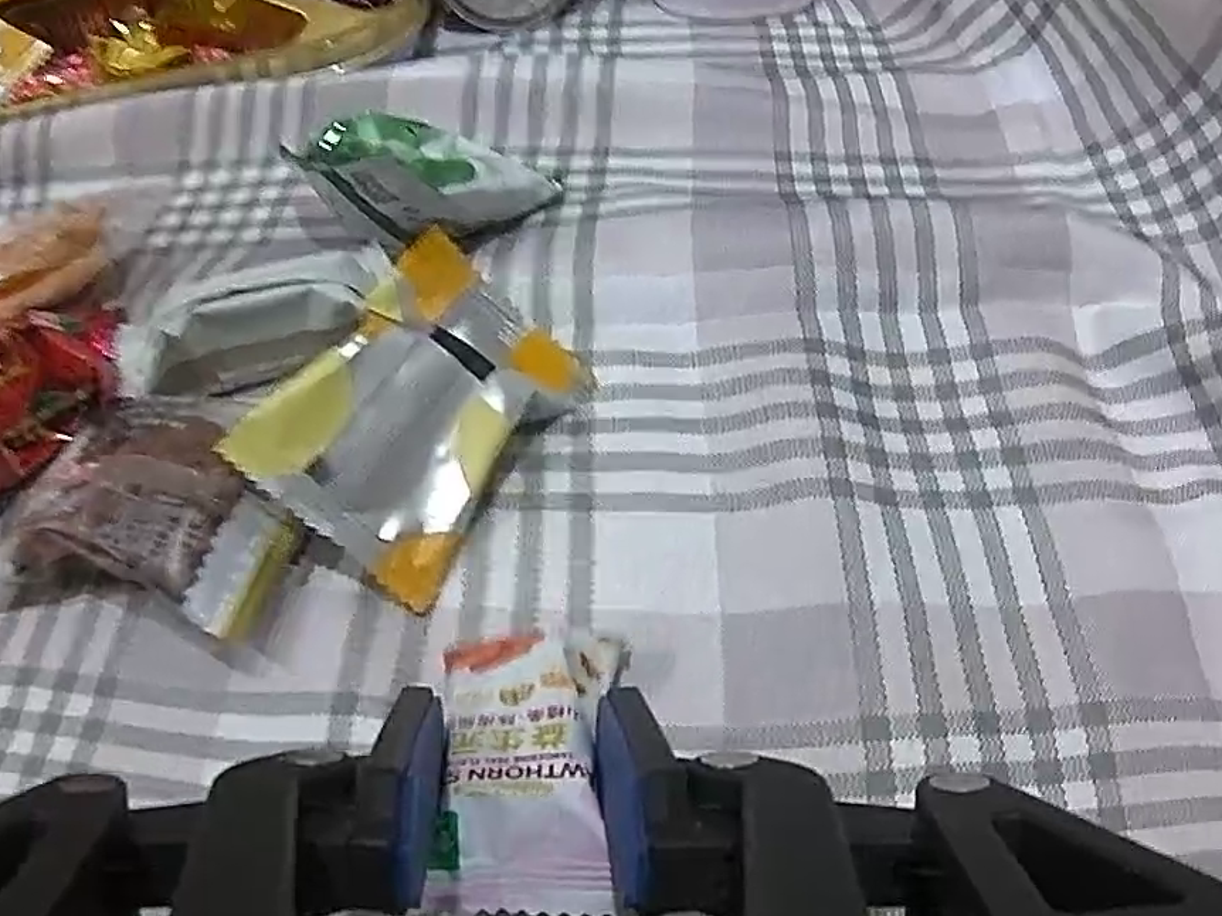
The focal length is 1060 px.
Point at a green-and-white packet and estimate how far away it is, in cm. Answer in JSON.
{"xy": [420, 179], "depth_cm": 26.2}
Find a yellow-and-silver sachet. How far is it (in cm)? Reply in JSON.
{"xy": [411, 419], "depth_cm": 21.9}
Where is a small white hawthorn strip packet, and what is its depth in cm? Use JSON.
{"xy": [526, 801], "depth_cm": 12.6}
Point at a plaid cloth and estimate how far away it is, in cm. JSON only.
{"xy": [1062, 377], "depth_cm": 22.9}
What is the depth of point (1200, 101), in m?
0.24
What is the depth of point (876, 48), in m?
0.35
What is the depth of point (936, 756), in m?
0.17
